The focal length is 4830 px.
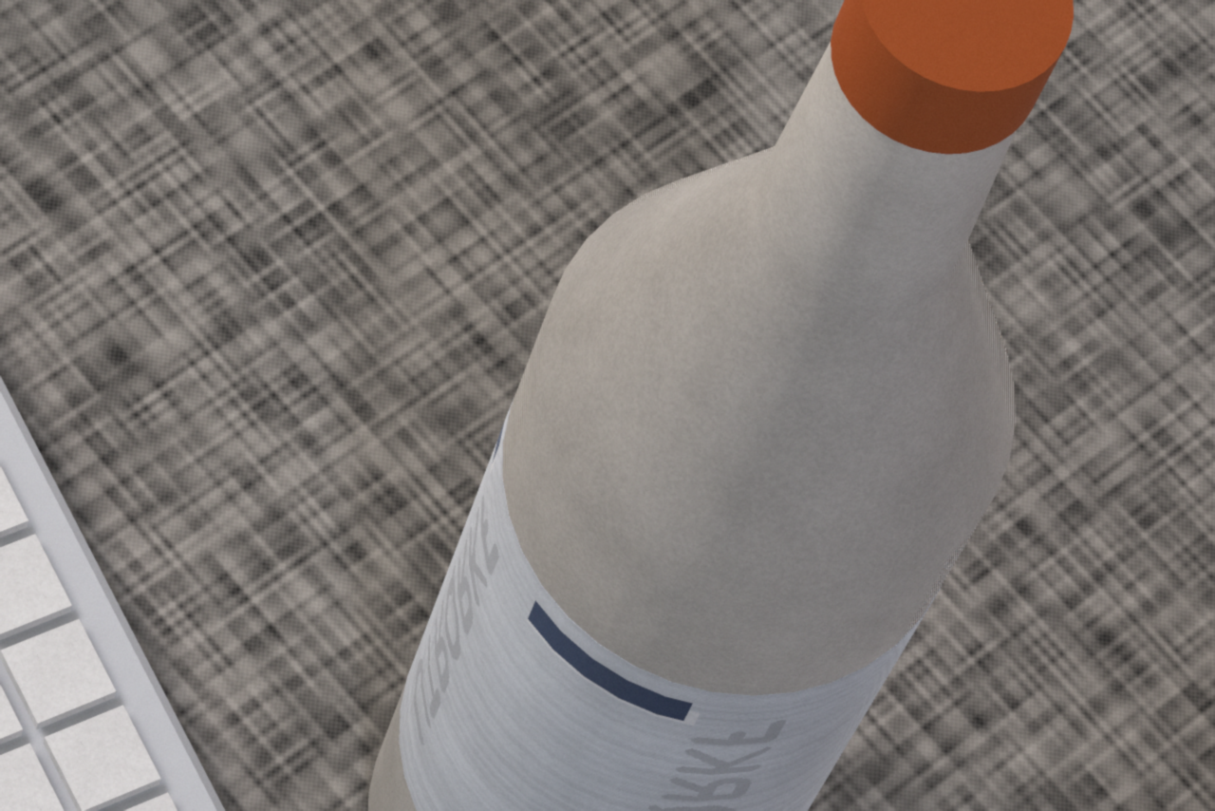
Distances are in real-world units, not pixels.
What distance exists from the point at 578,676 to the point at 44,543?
16.3 cm

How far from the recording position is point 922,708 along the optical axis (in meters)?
0.944

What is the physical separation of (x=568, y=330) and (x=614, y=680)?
64 mm

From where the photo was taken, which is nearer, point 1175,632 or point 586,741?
point 586,741

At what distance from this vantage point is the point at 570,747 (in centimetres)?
80.2

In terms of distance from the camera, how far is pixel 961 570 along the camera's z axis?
0.959 metres

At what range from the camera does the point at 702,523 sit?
0.731 meters

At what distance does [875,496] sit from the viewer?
2.389ft

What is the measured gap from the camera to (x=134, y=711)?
89.7 cm

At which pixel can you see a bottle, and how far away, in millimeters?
(738,451), 722 millimeters

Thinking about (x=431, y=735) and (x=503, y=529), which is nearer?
(x=503, y=529)

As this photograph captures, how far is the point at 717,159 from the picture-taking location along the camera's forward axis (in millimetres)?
992

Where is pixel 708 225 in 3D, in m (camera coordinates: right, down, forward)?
(0.015, -0.027, 0.718)

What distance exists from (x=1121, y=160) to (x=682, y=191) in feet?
0.944

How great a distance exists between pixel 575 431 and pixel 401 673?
0.195 m

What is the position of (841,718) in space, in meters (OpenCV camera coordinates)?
(0.039, 0.052, 0.798)

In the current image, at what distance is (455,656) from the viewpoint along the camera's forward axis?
824mm

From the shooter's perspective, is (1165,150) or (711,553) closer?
(711,553)
